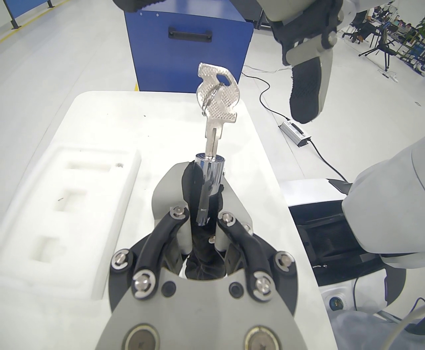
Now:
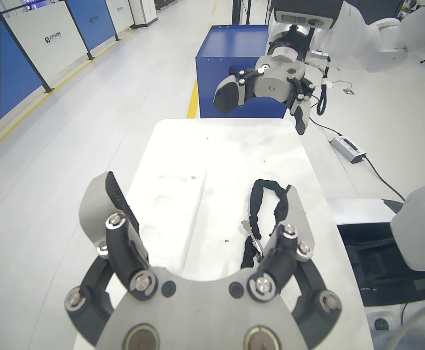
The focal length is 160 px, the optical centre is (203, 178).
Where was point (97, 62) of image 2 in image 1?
[24, 31]
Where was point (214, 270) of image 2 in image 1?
hidden
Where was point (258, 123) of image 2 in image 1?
hidden
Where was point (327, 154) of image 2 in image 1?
[277, 138]
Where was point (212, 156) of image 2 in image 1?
[150, 137]
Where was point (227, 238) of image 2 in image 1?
hidden
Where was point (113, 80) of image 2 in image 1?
[41, 52]
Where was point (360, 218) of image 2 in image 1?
[308, 198]
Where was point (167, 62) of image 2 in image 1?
[109, 33]
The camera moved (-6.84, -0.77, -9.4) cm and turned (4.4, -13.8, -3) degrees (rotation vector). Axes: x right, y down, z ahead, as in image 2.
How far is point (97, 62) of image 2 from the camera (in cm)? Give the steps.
Match in image 1: (24, 31)
Lens distortion: too large to triangulate
Depth by eye ≈ 311.4 cm
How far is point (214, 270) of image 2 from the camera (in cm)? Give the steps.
Match in image 1: hidden, so can't triangulate
Depth by eye ≈ 36.1 cm
